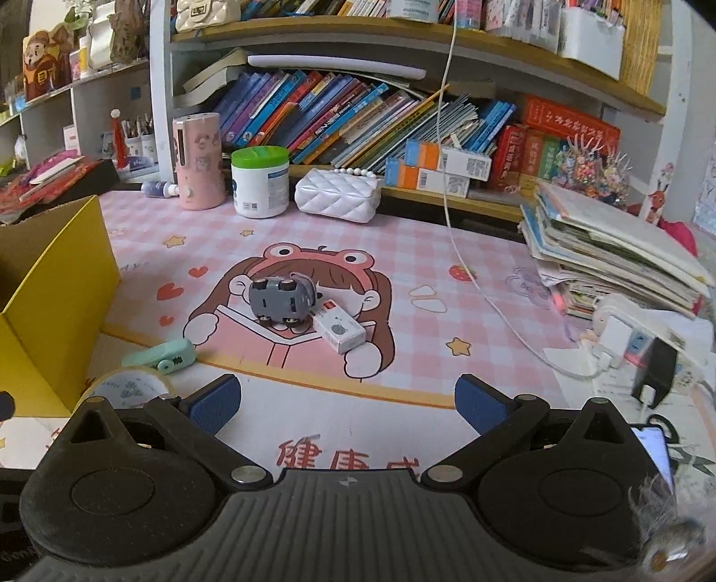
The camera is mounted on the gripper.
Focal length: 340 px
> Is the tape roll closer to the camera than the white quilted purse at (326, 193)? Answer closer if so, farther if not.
Closer.
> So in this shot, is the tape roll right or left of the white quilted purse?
Left.
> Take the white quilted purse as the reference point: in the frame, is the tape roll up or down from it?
Down.
